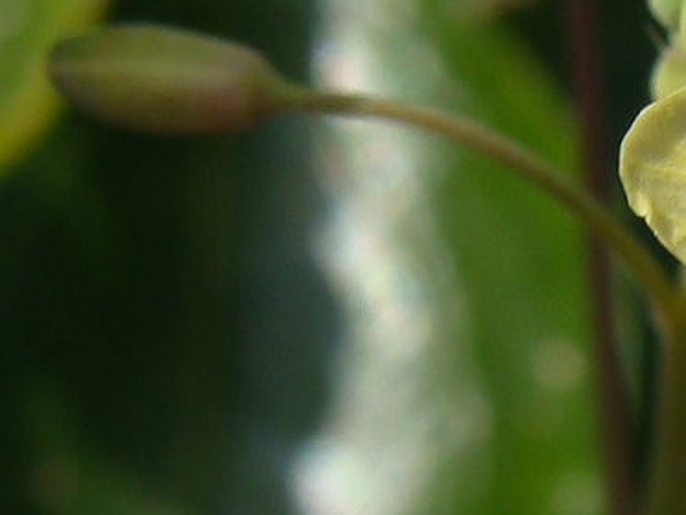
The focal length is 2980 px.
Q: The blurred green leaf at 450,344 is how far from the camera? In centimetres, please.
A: Around 11.5 centimetres
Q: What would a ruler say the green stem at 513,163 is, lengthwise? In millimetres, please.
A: Around 12 millimetres
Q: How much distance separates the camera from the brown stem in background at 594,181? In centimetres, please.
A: Around 9.3 centimetres
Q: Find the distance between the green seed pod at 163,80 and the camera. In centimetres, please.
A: Around 8.7 centimetres
